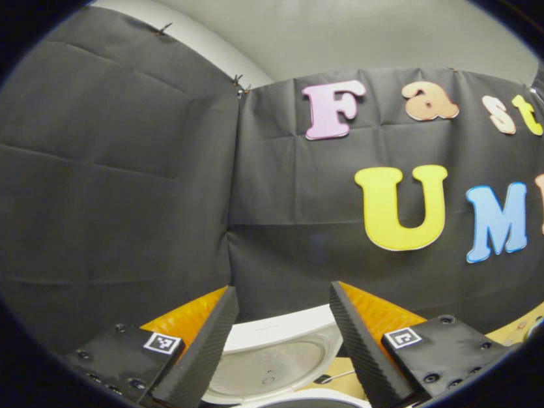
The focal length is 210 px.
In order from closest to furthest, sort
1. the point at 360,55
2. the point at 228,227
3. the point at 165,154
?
the point at 165,154, the point at 228,227, the point at 360,55

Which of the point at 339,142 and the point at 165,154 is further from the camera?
the point at 339,142

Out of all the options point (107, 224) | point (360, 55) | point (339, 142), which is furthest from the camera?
point (360, 55)

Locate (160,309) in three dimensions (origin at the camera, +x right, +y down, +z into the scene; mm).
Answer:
(-398, 432, 577)

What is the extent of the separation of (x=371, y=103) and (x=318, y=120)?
0.863ft

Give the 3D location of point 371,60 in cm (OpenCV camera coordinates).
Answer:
(126.7, -208.6, 183.5)

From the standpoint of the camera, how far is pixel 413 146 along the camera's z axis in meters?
0.64

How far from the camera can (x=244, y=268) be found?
82.9cm

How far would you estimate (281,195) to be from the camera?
33.39 inches

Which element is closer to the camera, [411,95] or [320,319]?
[320,319]

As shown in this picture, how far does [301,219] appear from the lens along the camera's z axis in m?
0.78

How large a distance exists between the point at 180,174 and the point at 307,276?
2.123 feet

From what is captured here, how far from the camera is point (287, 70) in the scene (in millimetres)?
2420

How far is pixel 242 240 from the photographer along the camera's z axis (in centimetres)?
86.2

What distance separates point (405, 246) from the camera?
58.0 cm

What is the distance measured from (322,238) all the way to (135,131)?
79.4cm

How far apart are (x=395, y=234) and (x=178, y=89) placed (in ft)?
3.60

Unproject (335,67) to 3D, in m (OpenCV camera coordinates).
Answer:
(0.860, -2.098, 2.157)

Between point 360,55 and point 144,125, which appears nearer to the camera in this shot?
point 144,125

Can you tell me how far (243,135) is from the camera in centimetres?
104.0

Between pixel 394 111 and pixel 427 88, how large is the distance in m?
0.27

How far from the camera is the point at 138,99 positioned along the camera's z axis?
0.56 m

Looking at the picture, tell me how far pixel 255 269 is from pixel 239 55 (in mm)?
2933
